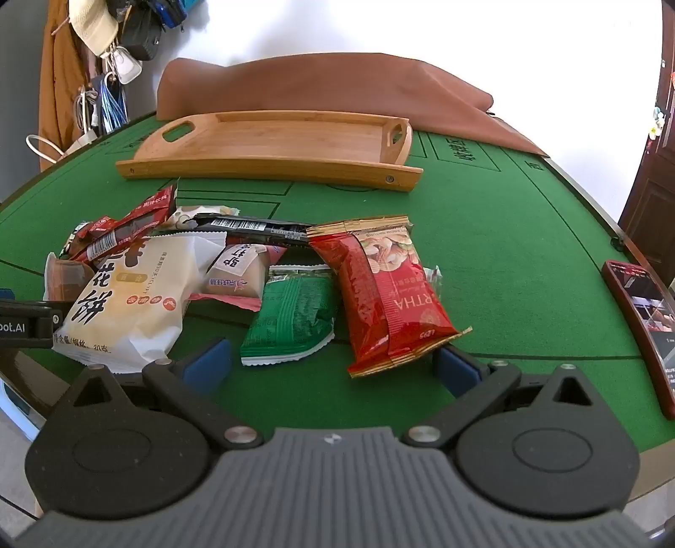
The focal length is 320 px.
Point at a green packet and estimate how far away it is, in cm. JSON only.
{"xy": [294, 322], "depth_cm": 15.0}
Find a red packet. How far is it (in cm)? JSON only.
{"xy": [397, 318], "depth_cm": 13.7}
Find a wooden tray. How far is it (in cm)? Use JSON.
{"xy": [296, 145], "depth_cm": 38.7}
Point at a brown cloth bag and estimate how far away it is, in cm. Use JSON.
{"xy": [383, 84], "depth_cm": 55.6}
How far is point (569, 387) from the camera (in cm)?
6.6
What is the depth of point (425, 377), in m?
0.146
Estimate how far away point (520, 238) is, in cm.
25.4
